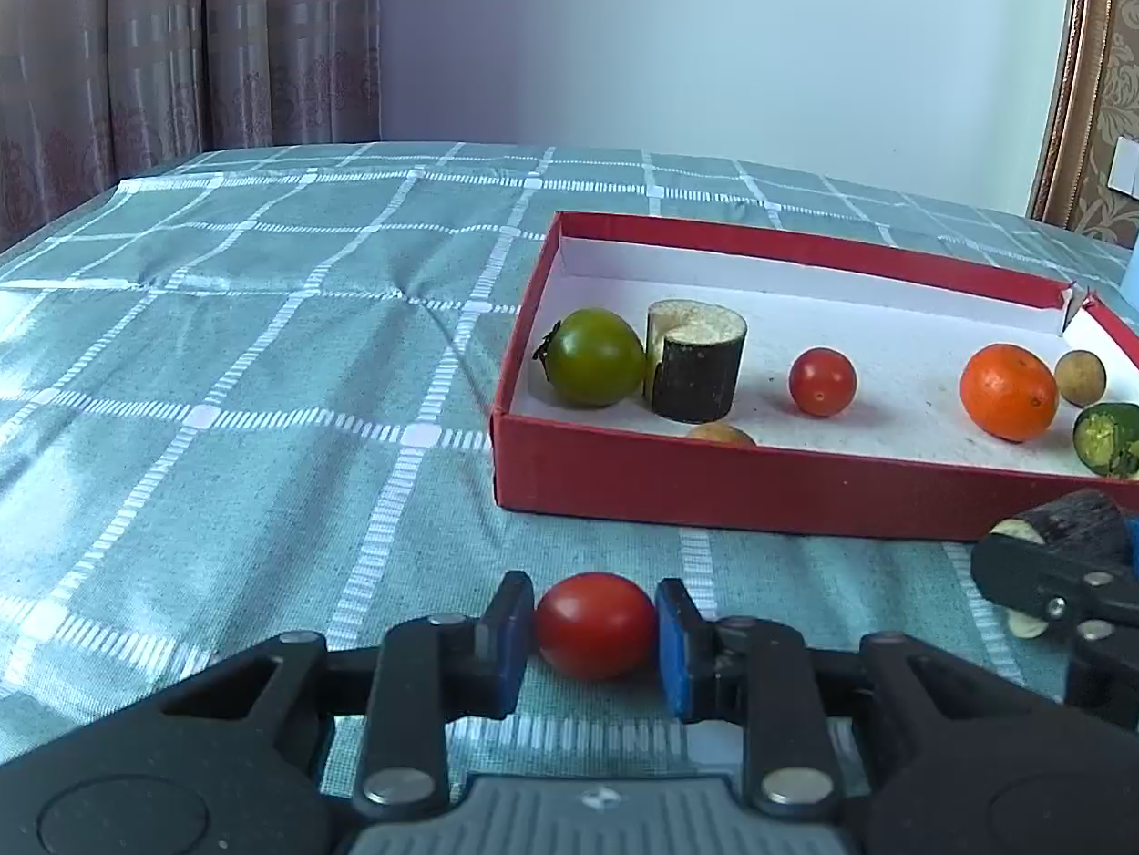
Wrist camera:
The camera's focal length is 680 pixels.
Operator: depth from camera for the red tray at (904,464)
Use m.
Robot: 0.181 meters
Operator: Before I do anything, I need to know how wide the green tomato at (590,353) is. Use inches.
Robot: 1.4 inches
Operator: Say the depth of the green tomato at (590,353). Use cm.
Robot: 23.6 centimeters
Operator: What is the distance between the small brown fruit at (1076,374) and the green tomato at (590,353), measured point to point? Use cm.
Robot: 24.5 centimeters
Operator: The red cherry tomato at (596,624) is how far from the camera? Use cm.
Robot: 14.1 centimeters
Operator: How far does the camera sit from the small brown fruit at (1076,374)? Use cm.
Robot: 27.8 centimeters
